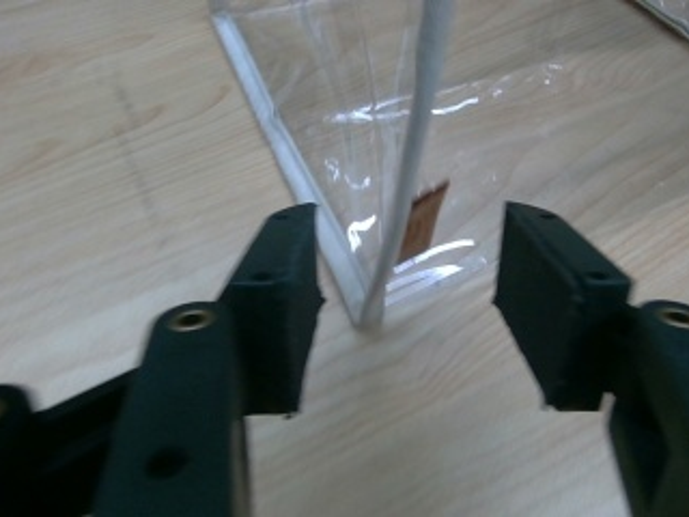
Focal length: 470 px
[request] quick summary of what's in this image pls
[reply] A wrist-camera view of two dark gripper fingers open over a light wood-look surface, with a clear plastic item with whitish edging and a small brown piece showing between them.
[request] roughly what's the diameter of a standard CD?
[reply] A standard CD is about 12 cm across.
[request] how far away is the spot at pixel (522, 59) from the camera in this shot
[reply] 9.8 inches
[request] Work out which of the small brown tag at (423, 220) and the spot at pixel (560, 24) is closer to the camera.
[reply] the small brown tag at (423, 220)
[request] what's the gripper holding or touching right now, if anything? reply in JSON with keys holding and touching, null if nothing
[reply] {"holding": null, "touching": null}
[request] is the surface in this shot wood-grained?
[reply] Yes, it has a light wood-grain look.
